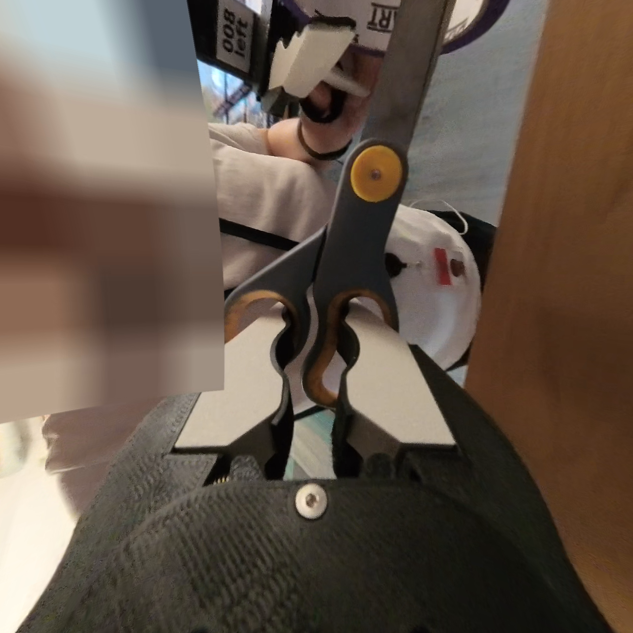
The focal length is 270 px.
Depth estimate for the surface at (282, 326), please. A rough figure will do. Spell it out.
four inches

For the surface at (466, 128) and the surface at (611, 75), how much farther from the camera is the first? A rough figure will do. Spell it out.
forty-three inches

How far from the camera would you say the surface at (439, 312) is? A rough figure will do. Spell it out.
fifteen inches

How much distance separates the camera from the surface at (572, 342)? A rough figure will do. Spell it out.
six inches

Could you estimate how far the surface at (388, 177) is from the camera? A rough figure will do. Spell it out.
four inches

